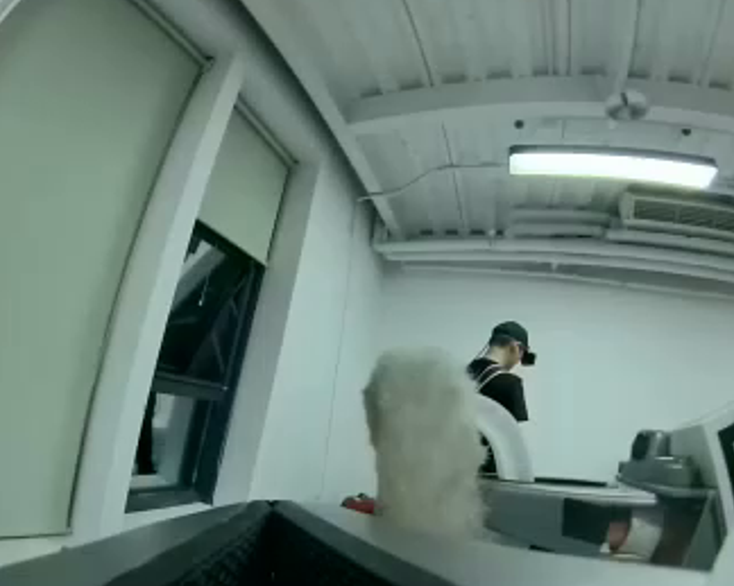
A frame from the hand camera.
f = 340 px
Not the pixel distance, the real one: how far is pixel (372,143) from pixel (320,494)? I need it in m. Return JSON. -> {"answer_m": 2.62}
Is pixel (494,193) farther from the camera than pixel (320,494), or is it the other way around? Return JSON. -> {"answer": "pixel (494,193)"}
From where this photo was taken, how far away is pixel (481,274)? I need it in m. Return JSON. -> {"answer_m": 3.23}
